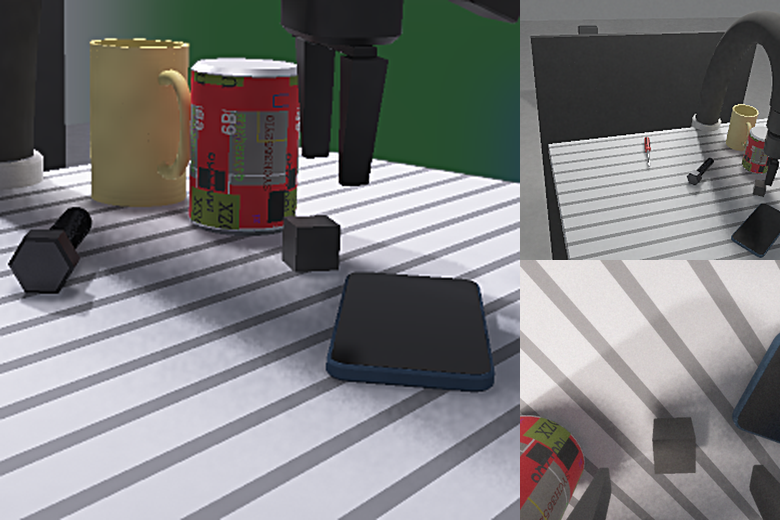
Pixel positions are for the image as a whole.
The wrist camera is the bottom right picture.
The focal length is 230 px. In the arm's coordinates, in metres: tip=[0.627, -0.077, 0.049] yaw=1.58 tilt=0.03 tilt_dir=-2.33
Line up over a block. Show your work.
Block: pixel (674, 445)
Going straight down, the gripper lands at: (677, 442)
Gap right in the picture ≈ -0.002 m
Gap up in the picture ≈ -0.002 m
Picture right, in the arm's axes = (cos(yaw), sin(yaw)) = (cos(1.58), sin(1.58)) = (-0.009, 1.000)
Picture up, in the arm's axes = (-sin(yaw), cos(yaw)) = (-1.000, -0.009)
Move = gap right × picture right + gap up × picture up = -0.002 × (-0.009, 1.000) + (-0.002) × (-1.000, -0.009) = (0.002, -0.002) m
Target = tip + move = (0.627, -0.077) + (0.002, -0.002) = (0.629, -0.079) m
Distance to move = √(0.002² + (-0.002)²) = 0.003 m
Lined up before moving (within 0.02 m)? 0.003 < 0.02, so yes
